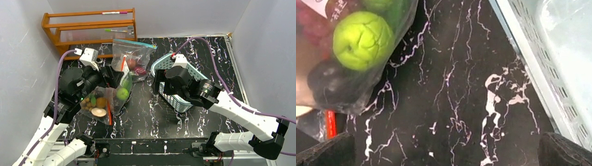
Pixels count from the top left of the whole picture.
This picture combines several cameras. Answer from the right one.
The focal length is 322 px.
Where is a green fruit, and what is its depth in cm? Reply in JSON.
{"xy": [362, 39], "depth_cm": 34.6}
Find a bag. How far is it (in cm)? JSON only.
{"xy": [302, 27], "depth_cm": 31.4}
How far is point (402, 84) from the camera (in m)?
0.43
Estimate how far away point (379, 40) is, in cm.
35.6
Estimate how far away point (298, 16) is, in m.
0.30
